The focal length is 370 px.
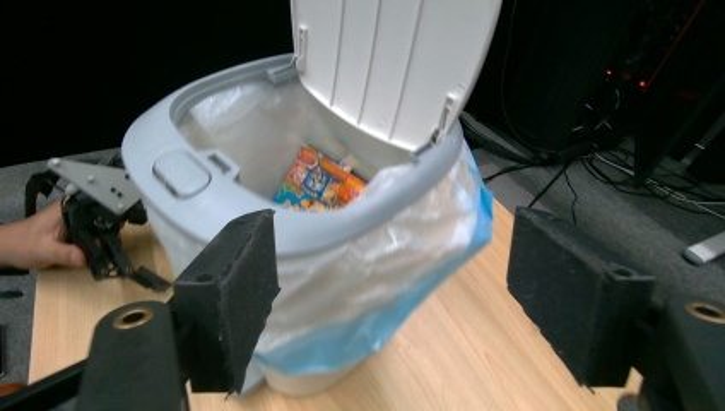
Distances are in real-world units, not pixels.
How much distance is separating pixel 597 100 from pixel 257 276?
1958 mm

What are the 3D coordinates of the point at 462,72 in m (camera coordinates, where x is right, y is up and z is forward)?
(0.061, 0.080, 0.223)

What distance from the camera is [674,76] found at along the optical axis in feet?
4.96

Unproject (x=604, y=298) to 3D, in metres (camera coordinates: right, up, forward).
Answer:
(0.043, -0.017, 0.066)

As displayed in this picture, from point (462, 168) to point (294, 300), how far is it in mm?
133

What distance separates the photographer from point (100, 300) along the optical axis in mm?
411

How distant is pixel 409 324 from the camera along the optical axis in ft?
1.37

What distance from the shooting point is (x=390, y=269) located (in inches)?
7.86

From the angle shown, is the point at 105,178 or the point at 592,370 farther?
the point at 105,178

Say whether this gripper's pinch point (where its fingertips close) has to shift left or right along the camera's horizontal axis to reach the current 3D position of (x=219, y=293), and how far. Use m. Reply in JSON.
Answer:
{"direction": "left", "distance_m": 0.034}

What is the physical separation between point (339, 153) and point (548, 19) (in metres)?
1.45

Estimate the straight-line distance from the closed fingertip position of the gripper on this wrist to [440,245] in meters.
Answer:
0.10

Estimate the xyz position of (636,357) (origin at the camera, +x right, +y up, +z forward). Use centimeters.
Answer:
(5.0, -2.8, 6.7)

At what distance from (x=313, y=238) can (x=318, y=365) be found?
8.9 cm

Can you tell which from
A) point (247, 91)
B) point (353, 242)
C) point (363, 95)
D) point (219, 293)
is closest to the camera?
point (219, 293)

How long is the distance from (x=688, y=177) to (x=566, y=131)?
697 millimetres

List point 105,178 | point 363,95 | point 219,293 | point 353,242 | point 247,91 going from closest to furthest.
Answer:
1. point 219,293
2. point 353,242
3. point 363,95
4. point 247,91
5. point 105,178

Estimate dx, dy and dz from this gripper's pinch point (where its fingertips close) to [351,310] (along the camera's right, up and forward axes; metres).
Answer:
(-0.015, -0.053, 0.097)

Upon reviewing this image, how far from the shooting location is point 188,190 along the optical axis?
0.19m

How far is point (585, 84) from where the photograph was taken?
1429mm

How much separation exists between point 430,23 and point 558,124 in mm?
1589

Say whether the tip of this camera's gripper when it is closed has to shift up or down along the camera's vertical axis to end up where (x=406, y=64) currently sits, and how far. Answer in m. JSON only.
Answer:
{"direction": "up", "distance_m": 0.101}

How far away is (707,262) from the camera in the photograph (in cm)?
137.2

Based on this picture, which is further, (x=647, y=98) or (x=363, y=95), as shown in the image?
(x=647, y=98)

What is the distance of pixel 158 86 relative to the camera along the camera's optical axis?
1.33 metres

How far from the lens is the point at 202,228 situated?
17.7 centimetres

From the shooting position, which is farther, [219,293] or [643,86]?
[643,86]
